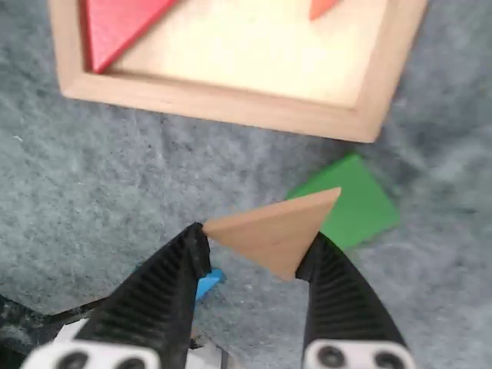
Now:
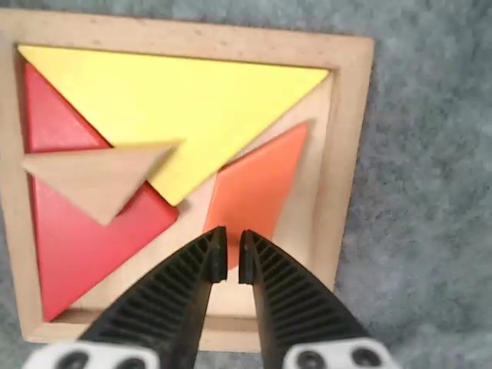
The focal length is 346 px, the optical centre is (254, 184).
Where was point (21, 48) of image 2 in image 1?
out of view
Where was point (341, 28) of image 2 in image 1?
out of view
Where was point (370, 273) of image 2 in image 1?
[441, 60]
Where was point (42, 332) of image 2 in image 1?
[82, 85]
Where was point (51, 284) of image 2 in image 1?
[93, 27]
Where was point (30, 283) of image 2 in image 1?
[71, 22]
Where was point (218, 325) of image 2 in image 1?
[268, 100]
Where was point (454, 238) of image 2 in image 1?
out of view
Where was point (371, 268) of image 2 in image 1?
[444, 54]
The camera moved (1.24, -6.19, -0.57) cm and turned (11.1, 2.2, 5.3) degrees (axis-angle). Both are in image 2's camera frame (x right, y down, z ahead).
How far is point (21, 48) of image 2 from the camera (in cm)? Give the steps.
Same point in image 1: out of view, so can't triangulate
Estimated depth ~ 10.4 cm
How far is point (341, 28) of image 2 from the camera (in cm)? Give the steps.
Same point in image 1: out of view, so can't triangulate
Estimated depth ~ 11.5 cm
